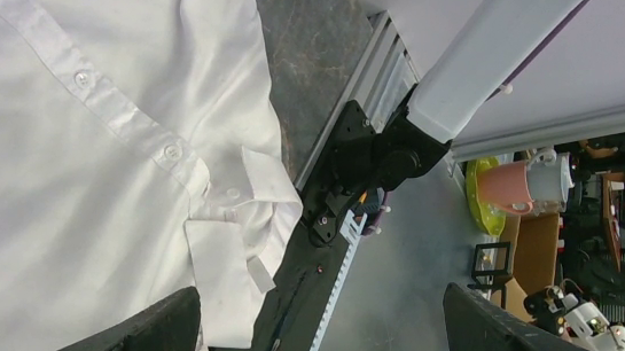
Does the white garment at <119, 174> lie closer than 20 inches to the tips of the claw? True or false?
True
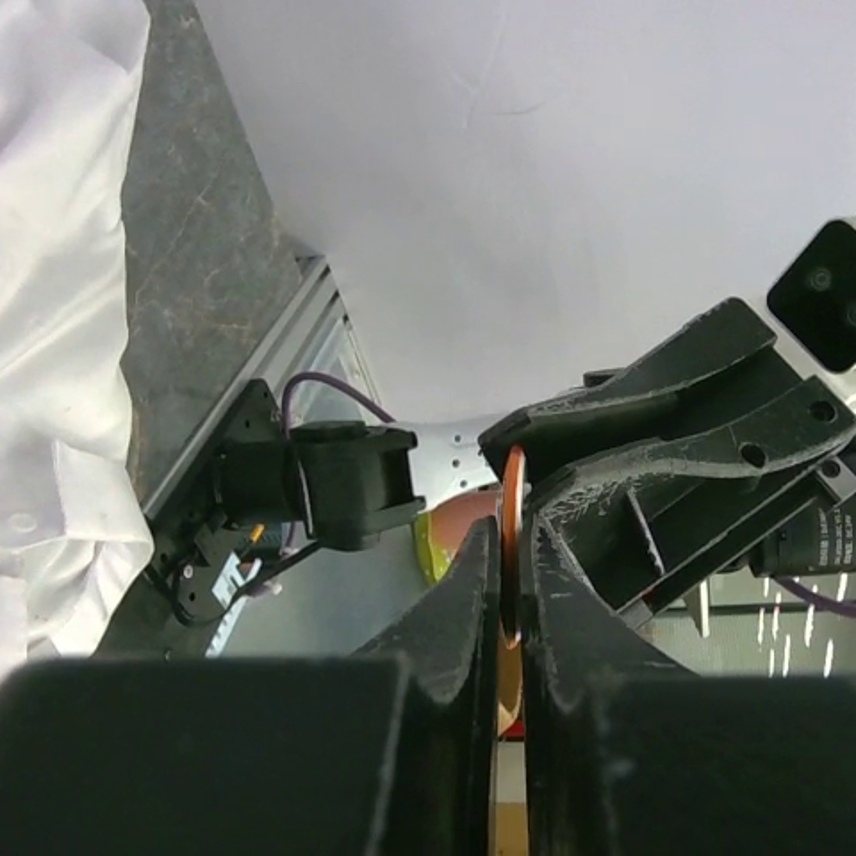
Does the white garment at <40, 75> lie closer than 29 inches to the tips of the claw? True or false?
True
